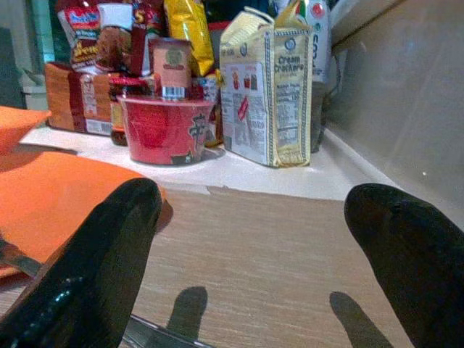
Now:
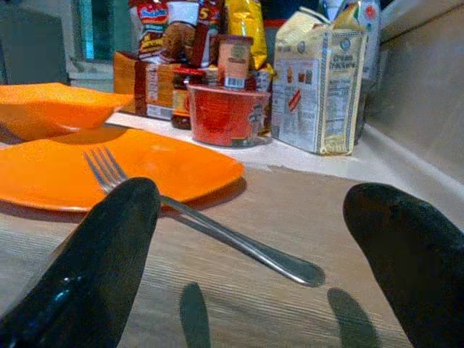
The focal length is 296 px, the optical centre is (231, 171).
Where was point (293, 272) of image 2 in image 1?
out of view
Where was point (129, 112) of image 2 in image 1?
[66, 129]
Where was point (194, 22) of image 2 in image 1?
[129, 27]
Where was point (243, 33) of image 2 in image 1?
[186, 37]
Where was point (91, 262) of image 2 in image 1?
on the gripper
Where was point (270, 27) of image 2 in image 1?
[217, 30]
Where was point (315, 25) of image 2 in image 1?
[259, 25]
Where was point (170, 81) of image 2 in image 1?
[107, 93]
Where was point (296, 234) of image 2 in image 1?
[211, 293]
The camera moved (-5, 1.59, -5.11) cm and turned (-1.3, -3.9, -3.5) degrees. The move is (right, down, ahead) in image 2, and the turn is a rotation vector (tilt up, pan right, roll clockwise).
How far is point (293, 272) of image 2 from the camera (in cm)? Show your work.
Match in image 1: out of view, so can't triangulate
Depth ≈ 16.6 cm
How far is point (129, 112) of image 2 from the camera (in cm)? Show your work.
Match in image 1: (66, 129)
Lens distortion: small
Without the rotation = (66, 129) rotated by (1.3, 3.9, 3.5) degrees = (94, 115)
Shift in x = 94 - 129 = -35 px
Pixels from centre = 94 - 231 = -137 px
Depth = (focal length · move right - pixels from centre · move ahead) / shift = (296 · (-5) - (-137) · (-5.11)) / (-35) = (-1480 - 700.07) / (-35) = -2180.07 / (-35) = 62.3 cm
